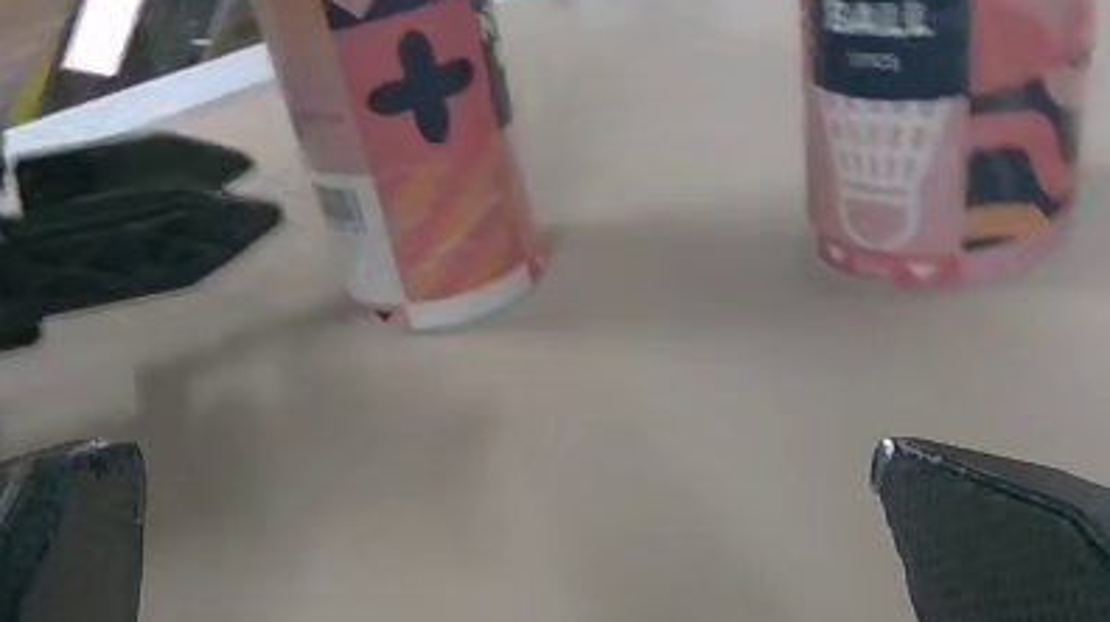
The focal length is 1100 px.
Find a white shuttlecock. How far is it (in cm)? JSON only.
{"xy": [884, 138], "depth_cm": 26.2}
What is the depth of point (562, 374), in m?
0.287
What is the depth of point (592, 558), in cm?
22.4
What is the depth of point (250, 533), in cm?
26.5
